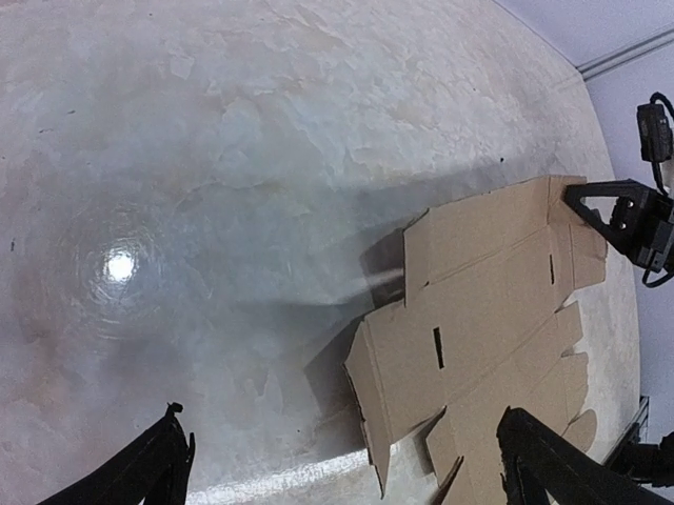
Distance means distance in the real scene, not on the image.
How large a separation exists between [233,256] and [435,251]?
0.411 ft

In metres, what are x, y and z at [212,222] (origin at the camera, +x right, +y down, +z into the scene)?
(-0.064, -0.016, 0.180)

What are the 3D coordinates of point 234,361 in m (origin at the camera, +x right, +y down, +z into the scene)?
(-0.051, 0.053, 0.174)

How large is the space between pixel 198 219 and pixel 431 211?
0.138 metres

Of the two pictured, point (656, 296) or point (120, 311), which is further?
point (656, 296)

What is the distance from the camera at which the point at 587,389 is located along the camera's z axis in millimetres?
356

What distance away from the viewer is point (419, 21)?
312mm

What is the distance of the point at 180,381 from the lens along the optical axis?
0.519 ft

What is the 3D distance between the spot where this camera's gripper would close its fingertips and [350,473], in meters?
0.128

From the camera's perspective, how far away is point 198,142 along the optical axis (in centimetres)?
18.2

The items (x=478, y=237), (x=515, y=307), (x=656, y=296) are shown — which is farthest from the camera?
(x=656, y=296)

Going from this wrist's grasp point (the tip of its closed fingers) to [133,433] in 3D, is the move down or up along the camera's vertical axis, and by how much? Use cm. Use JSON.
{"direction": "down", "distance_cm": 3.3}

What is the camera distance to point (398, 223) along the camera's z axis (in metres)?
0.245

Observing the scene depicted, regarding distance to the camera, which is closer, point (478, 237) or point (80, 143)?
point (80, 143)

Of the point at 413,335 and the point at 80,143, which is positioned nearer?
the point at 80,143

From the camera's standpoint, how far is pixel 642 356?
22.22 inches

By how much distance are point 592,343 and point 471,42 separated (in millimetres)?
401

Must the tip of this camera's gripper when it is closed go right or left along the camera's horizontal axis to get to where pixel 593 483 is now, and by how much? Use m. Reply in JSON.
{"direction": "right", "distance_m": 0.050}

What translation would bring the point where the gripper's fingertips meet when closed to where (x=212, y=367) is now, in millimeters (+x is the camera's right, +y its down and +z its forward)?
(-62, 5, 73)

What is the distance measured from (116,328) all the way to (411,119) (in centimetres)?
24.4

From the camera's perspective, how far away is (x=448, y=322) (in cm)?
24.0

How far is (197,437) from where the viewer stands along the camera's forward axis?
15.6 centimetres

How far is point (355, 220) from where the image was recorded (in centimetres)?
22.6

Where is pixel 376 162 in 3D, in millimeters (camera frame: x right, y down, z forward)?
(26, -61, 244)

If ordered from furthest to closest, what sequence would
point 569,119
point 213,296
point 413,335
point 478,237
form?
1. point 569,119
2. point 478,237
3. point 413,335
4. point 213,296

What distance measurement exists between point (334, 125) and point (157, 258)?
5.40 inches

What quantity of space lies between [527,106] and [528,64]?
0.350 ft
